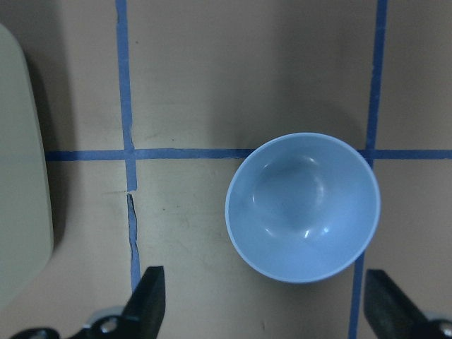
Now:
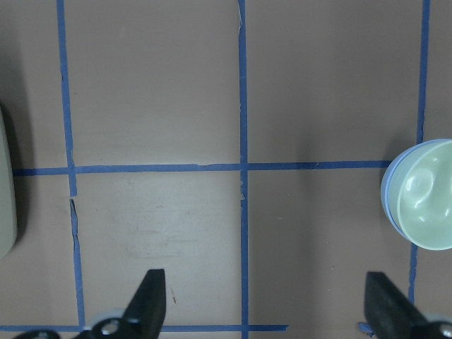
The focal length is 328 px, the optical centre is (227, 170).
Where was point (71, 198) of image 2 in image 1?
[129, 193]
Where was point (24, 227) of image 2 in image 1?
[61, 232]
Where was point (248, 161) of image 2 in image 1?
[379, 146]
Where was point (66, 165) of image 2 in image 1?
[121, 147]
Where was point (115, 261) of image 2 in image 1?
[187, 276]
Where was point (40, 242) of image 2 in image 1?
[84, 252]
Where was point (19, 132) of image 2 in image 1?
[52, 98]
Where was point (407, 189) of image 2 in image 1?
out of view
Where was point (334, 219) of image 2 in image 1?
out of view
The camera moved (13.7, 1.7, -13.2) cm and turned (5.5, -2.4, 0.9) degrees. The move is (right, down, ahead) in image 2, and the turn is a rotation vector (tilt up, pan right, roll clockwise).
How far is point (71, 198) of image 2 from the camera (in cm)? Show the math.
Match in image 1: (129, 193)
Lens distortion: small
With the camera's turn undone = (129, 193) rotated by (-5.5, 2.4, -0.9) degrees = (143, 226)
Parallax in x = 143 - 71 = 72 px
Pixels from centre = 143 - 227 = -84 px
Depth = (focal length · move right - pixels from centre · move ahead) / parallax = (328 · 13.7 - (-84) · (-13.2)) / 72 = (4493.6 - 1108.8) / 72 = 3384.8 / 72 = 47.0 cm
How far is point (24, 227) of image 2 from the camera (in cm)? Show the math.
Match in image 1: (61, 232)
Lens distortion: small
With the camera's turn undone = (61, 232) rotated by (-5.5, 2.4, -0.9) degrees = (76, 266)
Parallax in x = 76 - 24 = 52 px
Pixels from centre = 76 - 227 = -151 px
Depth = (focal length · move right - pixels from centre · move ahead) / parallax = (328 · 13.7 - (-151) · (-13.2)) / 52 = (4493.6 - 1993.2) / 52 = 2500.4 / 52 = 48.1 cm
